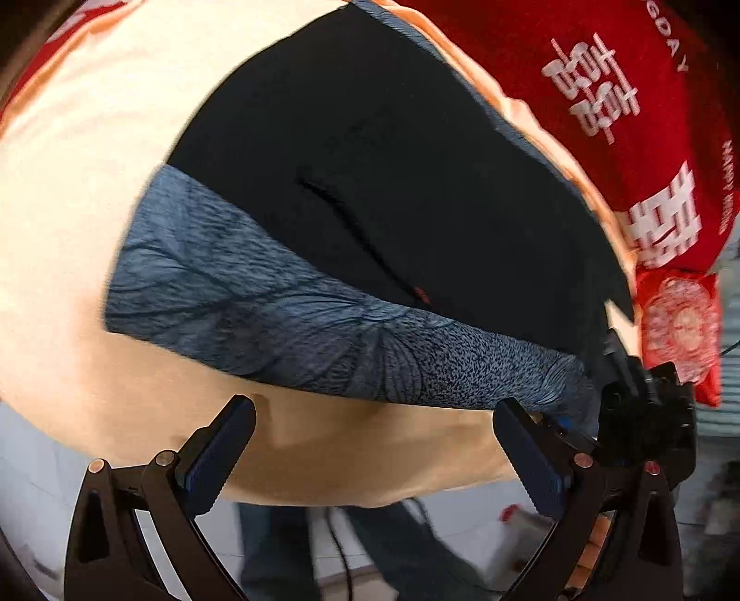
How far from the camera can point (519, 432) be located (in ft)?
0.276

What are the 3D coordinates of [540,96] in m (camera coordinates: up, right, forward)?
(0.321, 0.250, 0.272)

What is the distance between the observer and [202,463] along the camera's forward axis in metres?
0.065

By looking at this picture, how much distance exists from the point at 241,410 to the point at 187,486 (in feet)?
0.132

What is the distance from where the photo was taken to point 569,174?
350mm

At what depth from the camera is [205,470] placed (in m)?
0.066

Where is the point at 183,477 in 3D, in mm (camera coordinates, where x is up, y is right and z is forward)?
(-45, -52, 57)

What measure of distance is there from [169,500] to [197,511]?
0.015 meters

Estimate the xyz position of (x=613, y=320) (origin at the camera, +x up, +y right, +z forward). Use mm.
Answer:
(-11, 387, 334)

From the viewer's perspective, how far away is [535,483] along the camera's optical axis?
68 millimetres

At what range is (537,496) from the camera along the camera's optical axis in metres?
0.065

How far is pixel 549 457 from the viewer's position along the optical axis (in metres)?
0.064

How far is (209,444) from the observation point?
0.240 feet

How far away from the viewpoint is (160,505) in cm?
4.3
